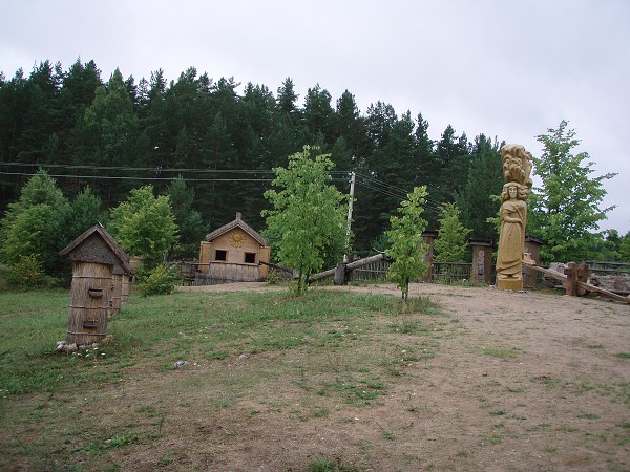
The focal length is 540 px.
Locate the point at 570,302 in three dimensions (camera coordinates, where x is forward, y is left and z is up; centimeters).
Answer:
(1598, -757, -197)

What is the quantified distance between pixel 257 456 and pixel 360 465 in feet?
3.67

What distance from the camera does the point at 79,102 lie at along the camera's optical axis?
184 feet

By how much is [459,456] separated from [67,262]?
28.7 metres

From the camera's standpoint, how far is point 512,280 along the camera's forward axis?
19.3m

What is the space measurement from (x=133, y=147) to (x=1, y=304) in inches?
1147

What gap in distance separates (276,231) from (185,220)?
2387cm

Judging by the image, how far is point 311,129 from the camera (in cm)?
5919

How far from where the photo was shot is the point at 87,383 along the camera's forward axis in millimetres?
9000

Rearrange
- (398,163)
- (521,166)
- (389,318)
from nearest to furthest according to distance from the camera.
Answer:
(389,318) < (521,166) < (398,163)

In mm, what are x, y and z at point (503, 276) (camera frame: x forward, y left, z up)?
(19516, -6812, -1461)

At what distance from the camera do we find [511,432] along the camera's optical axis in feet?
20.9

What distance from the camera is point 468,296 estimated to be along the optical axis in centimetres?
1700

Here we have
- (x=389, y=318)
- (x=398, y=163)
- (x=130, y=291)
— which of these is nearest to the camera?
(x=389, y=318)

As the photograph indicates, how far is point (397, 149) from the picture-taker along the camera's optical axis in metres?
54.3

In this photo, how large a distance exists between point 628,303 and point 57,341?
1588 centimetres

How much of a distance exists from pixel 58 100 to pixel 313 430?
55.9 meters

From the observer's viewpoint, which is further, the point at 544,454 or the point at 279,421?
the point at 279,421

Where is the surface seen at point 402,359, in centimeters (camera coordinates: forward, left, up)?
(946, -154, -216)

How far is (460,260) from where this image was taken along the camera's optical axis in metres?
39.0

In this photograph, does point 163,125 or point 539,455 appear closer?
point 539,455

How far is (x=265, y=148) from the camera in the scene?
52.3 meters

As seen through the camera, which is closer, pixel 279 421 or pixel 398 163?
pixel 279 421
